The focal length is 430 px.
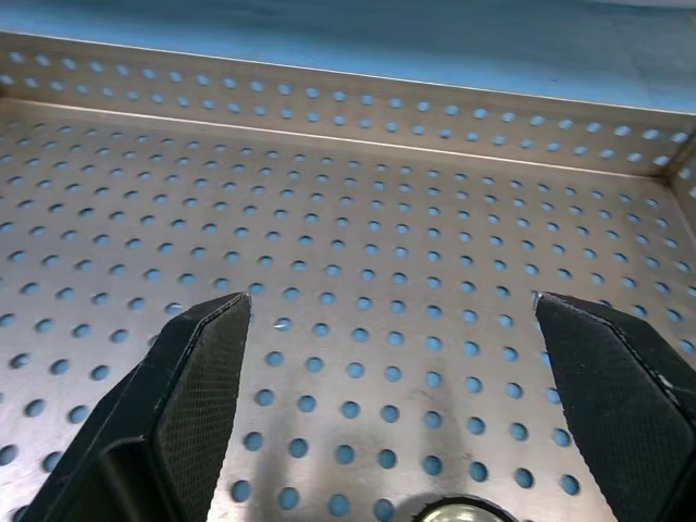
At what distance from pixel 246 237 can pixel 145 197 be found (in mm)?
60

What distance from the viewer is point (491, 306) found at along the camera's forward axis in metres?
0.186

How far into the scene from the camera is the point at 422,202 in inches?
8.87

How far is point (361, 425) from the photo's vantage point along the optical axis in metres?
0.151

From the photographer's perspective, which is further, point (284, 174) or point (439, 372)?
point (284, 174)

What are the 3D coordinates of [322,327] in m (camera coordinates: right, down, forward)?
(-0.008, 0.026, 0.176)

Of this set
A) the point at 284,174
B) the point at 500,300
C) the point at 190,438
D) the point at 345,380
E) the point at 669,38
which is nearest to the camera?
the point at 190,438

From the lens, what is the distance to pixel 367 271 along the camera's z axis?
195mm

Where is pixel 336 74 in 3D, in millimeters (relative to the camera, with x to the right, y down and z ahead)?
(-3, -103, 230)

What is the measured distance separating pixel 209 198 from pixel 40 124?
124 mm

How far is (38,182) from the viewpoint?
21.7 cm

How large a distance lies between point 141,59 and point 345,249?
15.7cm

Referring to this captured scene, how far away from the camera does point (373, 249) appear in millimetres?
203

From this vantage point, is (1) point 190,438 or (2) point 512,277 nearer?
(1) point 190,438

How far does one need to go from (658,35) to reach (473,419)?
38.9cm

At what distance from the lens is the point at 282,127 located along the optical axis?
0.256m

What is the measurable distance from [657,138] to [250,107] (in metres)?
0.231

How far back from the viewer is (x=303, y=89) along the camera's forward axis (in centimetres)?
23.8

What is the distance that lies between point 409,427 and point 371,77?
0.178 meters

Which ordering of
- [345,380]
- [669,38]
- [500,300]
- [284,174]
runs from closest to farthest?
[345,380], [500,300], [284,174], [669,38]

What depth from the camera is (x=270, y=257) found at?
19.6cm

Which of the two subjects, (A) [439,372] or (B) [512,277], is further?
(B) [512,277]

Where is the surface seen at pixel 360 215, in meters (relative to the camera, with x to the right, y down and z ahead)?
(0.009, -0.024, 0.216)
